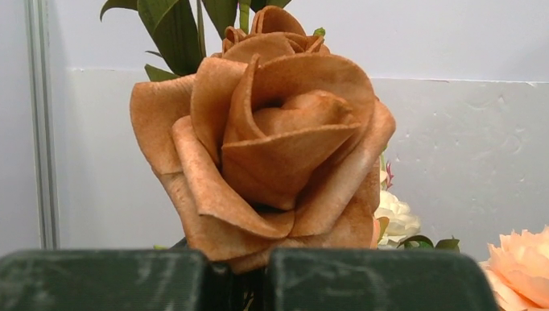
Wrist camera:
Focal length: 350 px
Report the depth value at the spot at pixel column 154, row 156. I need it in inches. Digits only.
2.9
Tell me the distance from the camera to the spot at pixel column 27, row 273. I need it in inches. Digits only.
1.3
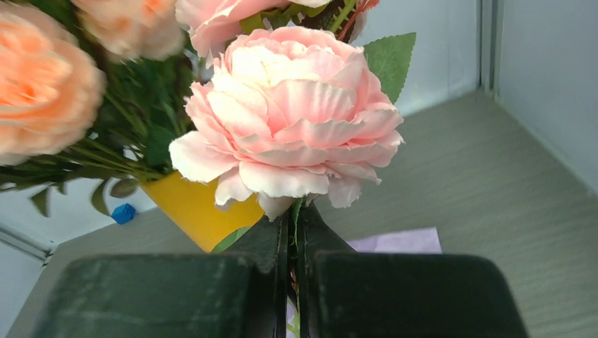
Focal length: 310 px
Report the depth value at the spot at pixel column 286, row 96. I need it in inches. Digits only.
3.5
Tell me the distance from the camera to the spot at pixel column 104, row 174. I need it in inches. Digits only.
9.7
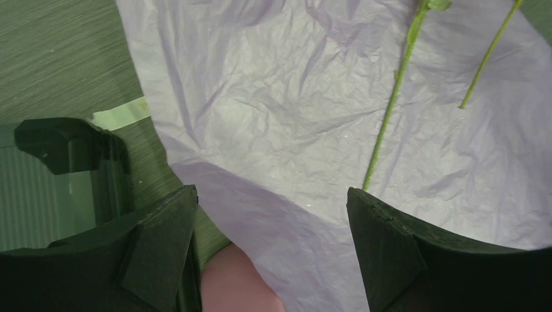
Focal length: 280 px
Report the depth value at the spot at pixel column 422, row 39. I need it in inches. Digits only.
15.6
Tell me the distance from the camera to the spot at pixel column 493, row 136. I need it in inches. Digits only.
15.6
